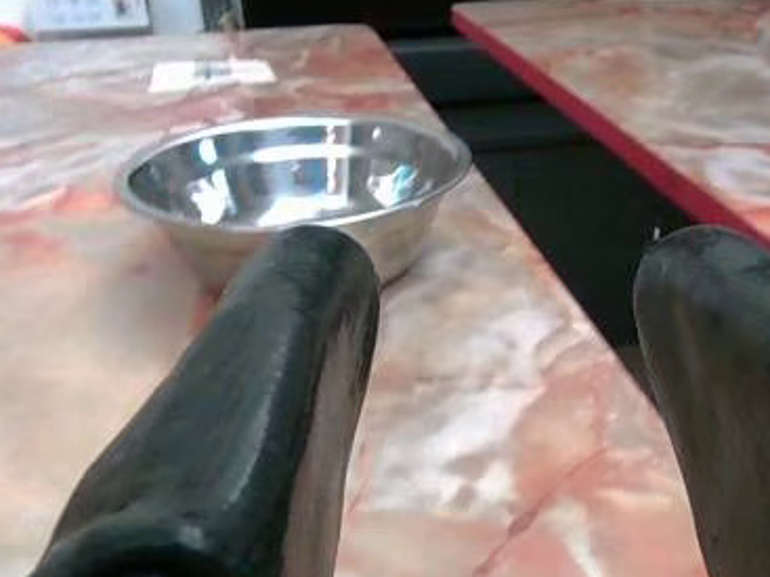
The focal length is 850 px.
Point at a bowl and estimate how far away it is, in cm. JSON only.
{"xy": [221, 187], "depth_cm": 40.7}
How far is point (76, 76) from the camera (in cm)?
74.9
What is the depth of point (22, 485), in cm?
25.8
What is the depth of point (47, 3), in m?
1.253
